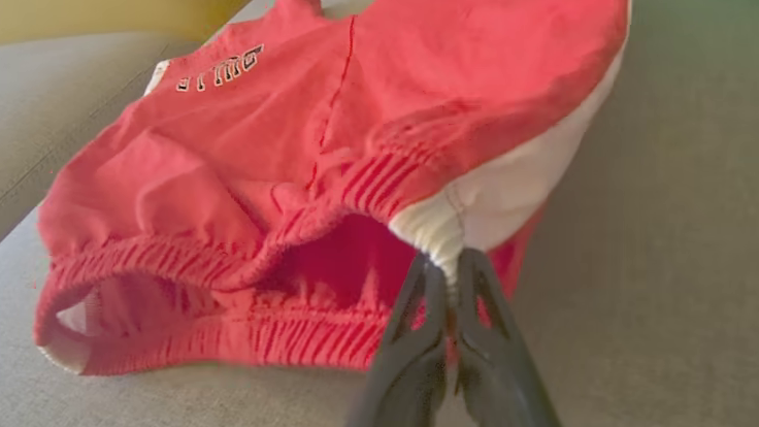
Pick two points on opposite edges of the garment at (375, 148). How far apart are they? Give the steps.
True span ≈ 24.6 cm
Endpoints: (35, 335), (629, 9)
Span in the image = √((629 - 35)² + (335 - 9)²) = 678 px
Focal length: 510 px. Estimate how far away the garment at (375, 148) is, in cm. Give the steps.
Depth = focal length × true span / span in the image = 510 × 24.6 / 678 = 18.5 cm
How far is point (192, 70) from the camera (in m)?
0.360
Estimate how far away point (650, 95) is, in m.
0.254
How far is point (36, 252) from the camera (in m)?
0.284
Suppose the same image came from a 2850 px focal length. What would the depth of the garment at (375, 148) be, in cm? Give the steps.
Depth = focal length × true span / span in the image = 2850 × 24.6 / 678 = 103.4 cm
